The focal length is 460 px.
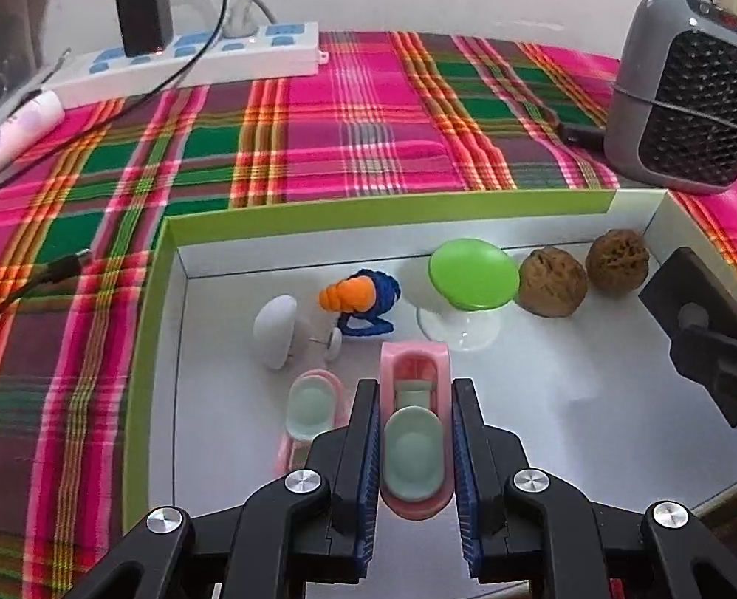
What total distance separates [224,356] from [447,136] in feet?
0.645

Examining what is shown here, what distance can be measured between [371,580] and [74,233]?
218 mm

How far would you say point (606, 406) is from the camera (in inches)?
6.18

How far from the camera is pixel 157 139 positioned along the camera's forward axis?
26.9 cm

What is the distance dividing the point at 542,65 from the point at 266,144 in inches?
11.93

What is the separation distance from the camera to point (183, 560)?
0.062 metres

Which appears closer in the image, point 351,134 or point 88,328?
point 88,328

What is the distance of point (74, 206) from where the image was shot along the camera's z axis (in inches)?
8.80

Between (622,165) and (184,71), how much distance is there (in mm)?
328

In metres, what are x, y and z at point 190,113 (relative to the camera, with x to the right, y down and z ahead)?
(-0.131, -0.131, 0.290)

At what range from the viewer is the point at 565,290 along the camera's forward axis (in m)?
0.171

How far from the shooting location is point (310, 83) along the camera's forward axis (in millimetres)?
323

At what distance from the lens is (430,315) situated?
17.9cm

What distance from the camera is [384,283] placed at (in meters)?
0.172

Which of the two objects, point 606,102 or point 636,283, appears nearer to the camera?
point 636,283

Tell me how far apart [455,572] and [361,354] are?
3.36 inches

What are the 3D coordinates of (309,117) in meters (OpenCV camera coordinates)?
(-0.042, -0.122, 0.287)

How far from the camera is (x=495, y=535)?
68 millimetres

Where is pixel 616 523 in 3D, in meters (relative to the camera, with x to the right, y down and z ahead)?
(0.043, 0.041, 0.066)

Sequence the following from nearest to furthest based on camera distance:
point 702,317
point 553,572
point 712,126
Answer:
point 553,572 → point 702,317 → point 712,126

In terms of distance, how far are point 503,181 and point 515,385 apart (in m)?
0.135

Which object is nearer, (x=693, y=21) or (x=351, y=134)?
(x=693, y=21)

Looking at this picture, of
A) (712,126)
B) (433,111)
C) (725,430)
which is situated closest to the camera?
(725,430)
